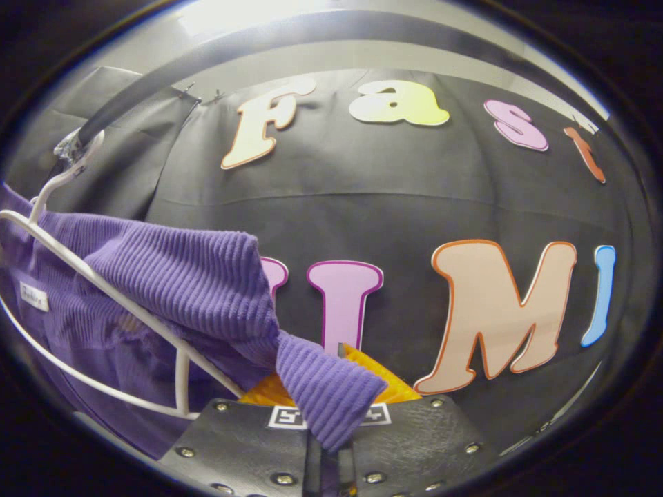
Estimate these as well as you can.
1. The spot at pixel (338,297) — depth?
36.5cm
2. Please determine whether the spot at pixel (468,293) is closer to the camera than the spot at pixel (150,195).
yes
3. How far does the spot at pixel (378,170) sit from the spot at pixel (150,195)?
61.9cm
4. Estimate the camera's range to the spot at pixel (369,281).
35.2cm
5. Given 100cm, is the spot at pixel (157,190) nearer the camera than that?
yes
6. Quick one: depth of the spot at pixel (378,170)?
38.4cm
7. What's the distance from my viewpoint to the spot at pixel (157,199)?
48.1cm
